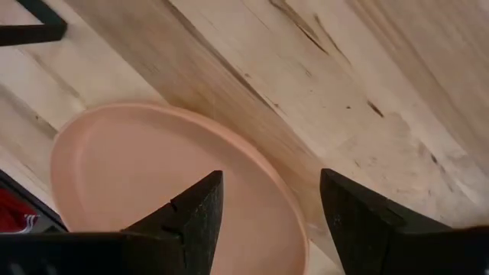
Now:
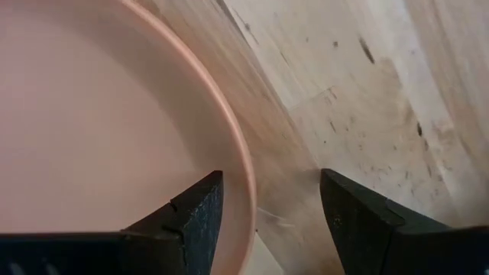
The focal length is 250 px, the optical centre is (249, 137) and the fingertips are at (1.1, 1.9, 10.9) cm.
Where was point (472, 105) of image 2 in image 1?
[479, 136]
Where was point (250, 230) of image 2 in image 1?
[304, 240]
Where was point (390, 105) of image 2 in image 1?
[404, 144]
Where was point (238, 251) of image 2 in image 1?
[300, 258]
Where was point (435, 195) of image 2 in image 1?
[459, 206]
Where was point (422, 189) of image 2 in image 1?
[446, 202]
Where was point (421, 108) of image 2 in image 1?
[431, 142]
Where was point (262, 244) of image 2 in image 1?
[318, 250]
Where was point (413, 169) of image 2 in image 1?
[434, 188]
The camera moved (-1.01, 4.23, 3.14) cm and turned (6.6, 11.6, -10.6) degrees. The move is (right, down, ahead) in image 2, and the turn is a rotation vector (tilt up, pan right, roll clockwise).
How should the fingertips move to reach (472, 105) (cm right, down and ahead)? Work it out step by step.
Match in image 1: (479, 136)
Lens distortion: small
Corrected for the turn = (479, 136) rotated by (-6.6, -11.6, 10.6) degrees = (396, 196)
Parallax in y = 196 − 105 = 91 px
Pixels from centre = 196 − 137 = 59 px
Depth = (focal length × move down − pixels from centre × move ahead) / parallax = (250 × 4.23 − 59 × 3.14) / 91 = (1057.5 − 185.26) / 91 = 872.24 / 91 = 9.6 cm
Right of the camera = (x − centre x) × depth / focal length = (472 − 249) × 9.6 / 250 = 8.6 cm
Down from the camera = (y − centre y) × depth / focal length = (105 − 137) × 9.6 / 250 = -1.2 cm
From the fingertips = (right, down, depth) − fingertips = (8.6, -1.2, 9.6) − (1.1, 1.9, 10.9) = (7.5, -3.1, -1.3) cm
Is that point where the fingertips would close? no
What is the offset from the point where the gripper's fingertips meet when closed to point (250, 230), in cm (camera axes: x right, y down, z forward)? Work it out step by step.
Match in image 1: (304, 240)
Lens distortion: small
Corrected for the turn = (304, 240) rotated by (-6.6, -11.6, 10.6) degrees = (231, 278)
Parallax in y = 278 − 230 = 48 px
Pixels from centre = 278 − 137 = 141 px
Depth = (focal length × move down − pixels from centre × move ahead) / parallax = (250 × 4.23 − 141 × 3.14) / 48 = (1057.5 − 442.74) / 48 = 614.76 / 48 = 12.8 cm
Right of the camera = (x − centre x) × depth / focal length = (250 − 249) × 12.8 / 250 = 0.1 cm
Down from the camera = (y − centre y) × depth / focal length = (230 − 137) × 12.8 / 250 = 4.8 cm
From the fingertips = (right, down, depth) − fingertips = (0.1, 4.8, 12.8) − (1.1, 1.9, 10.9) = (-1.0, 2.9, 1.9) cm
Is that point where the fingertips would close? no
